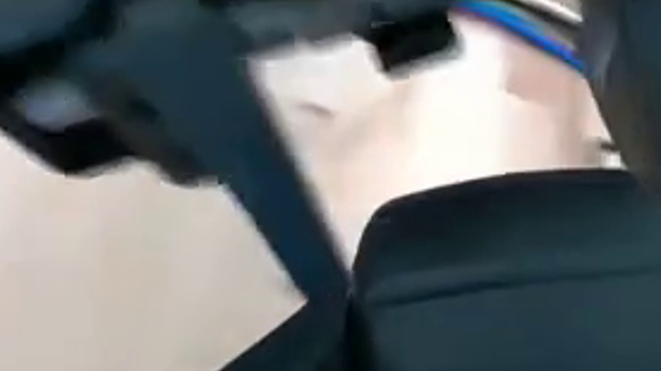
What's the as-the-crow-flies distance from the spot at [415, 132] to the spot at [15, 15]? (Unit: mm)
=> Roughly 263 millimeters
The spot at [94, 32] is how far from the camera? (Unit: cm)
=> Roughly 14.5 centimeters
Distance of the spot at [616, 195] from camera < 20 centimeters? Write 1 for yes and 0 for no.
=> 1
